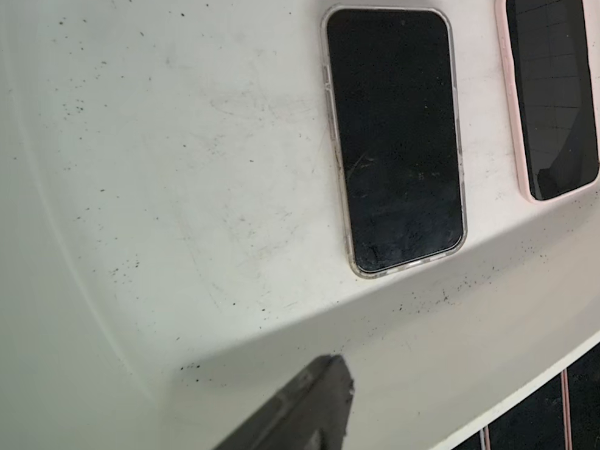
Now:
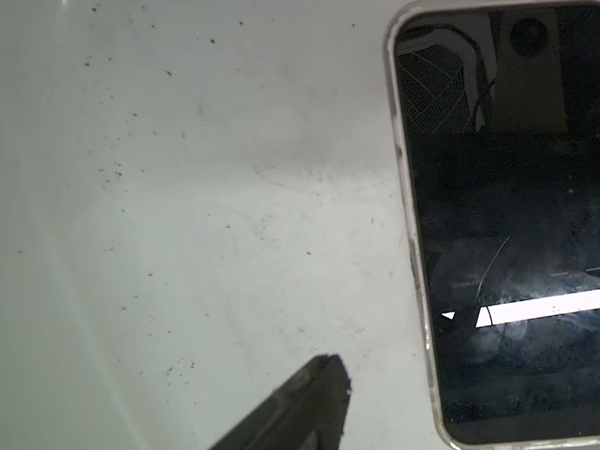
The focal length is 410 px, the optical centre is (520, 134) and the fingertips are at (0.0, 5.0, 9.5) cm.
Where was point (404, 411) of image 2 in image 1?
[320, 269]
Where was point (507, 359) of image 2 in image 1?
[395, 210]
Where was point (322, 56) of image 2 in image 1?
[271, 30]
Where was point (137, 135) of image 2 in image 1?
[105, 78]
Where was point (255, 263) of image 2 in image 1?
[205, 172]
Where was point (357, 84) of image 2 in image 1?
[291, 49]
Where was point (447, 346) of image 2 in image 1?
[358, 209]
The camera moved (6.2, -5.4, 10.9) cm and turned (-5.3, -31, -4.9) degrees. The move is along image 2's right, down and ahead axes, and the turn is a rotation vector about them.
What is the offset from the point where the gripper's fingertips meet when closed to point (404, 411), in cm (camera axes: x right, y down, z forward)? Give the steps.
Same point in image 1: (320, 269)
Lens distortion: small
With the camera's turn undone = (320, 269) rotated by (5.3, 31, 4.9) degrees = (550, 210)
Disparity in y = 210 - 411 = -201 px
Pixels from centre = 210 - 134 = 76 px
Depth = (focal length * move down - pixels from centre * move ahead) / disparity = (410 * (-5.4) - 76 * 10.9) / (-201) = (-2214 - 828.4) / (-201) = -3042.4 / (-201) = 15.1 cm
Right of the camera: about -4.3 cm
Down from the camera: about 9.6 cm
Offset = (right, down, depth) - fingertips = (-4.3, 9.6, 15.1) - (0.0, 5.0, 9.5) = (-4.3, 4.6, 5.6) cm
Is that point where the fingertips would close? no
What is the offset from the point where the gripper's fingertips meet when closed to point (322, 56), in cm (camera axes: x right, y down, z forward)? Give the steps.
Same point in image 1: (271, 30)
Lens distortion: small
With the camera's turn undone = (271, 30) rotated by (5.3, 31, 4.9) degrees = (525, -4)
Disparity in x = 525 - 322 = 203 px
Pixels from centre = 525 - 520 = 5 px
Depth = (focal length * move right - pixels from centre * move ahead) / disparity = (410 * 6.2 - 5 * 10.9) / 203 = (2542 - 54.5) / 203 = 2487.5 / 203 = 12.3 cm
Right of the camera: about -6.0 cm
Down from the camera: about -2.2 cm
Offset = (right, down, depth) - fingertips = (-6.0, -2.2, 12.3) - (0.0, 5.0, 9.5) = (-6.0, -7.2, 2.8) cm
Is that point where the fingertips would close? no
